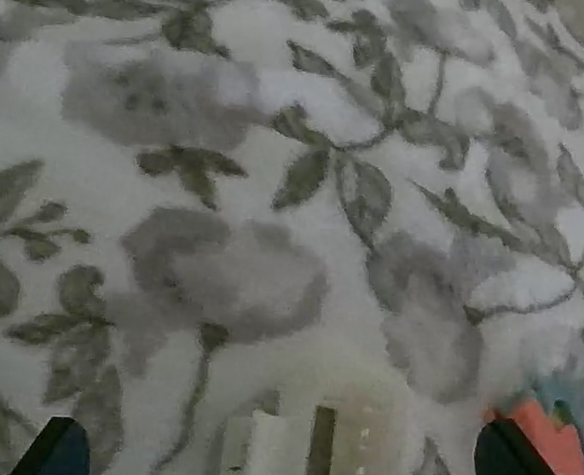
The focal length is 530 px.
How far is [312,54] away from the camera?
224 millimetres

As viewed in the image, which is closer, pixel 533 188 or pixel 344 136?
pixel 344 136

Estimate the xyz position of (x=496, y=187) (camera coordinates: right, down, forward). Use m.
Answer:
(0.092, -0.024, 0.223)

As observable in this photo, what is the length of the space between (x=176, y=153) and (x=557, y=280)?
6.39 inches

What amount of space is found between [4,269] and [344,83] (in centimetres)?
14.9

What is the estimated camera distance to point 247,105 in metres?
0.196

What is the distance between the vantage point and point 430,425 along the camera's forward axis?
17.6 cm

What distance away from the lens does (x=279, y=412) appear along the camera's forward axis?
0.528ft

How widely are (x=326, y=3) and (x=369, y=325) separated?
16.0 centimetres

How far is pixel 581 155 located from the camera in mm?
264

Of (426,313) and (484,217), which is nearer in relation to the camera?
(426,313)

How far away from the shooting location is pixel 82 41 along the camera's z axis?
7.59 inches

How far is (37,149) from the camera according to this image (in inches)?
6.65

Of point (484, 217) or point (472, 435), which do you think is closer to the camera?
point (472, 435)

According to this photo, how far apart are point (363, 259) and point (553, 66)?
0.209 meters

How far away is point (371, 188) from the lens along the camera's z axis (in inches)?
7.77

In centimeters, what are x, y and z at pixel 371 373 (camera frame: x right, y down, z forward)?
(2.8, 4.7, 17.7)

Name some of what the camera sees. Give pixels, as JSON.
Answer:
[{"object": "white clip", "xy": [323, 464]}]
